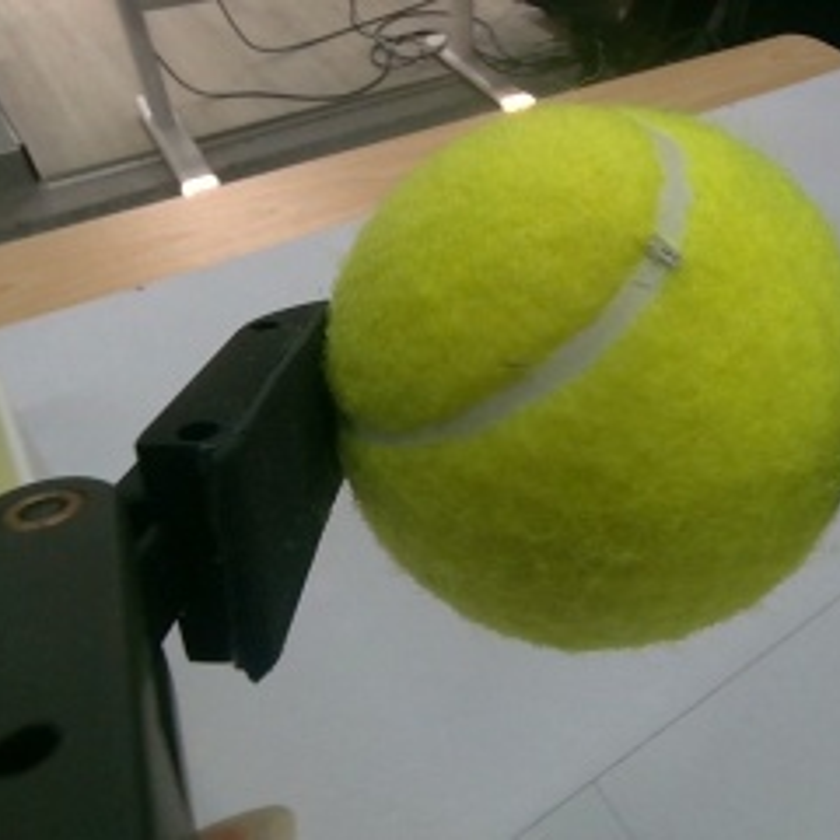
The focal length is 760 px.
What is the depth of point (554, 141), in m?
0.08
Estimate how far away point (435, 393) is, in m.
0.08
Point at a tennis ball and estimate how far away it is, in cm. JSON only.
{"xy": [596, 337], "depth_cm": 7.7}
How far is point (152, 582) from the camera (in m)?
0.07
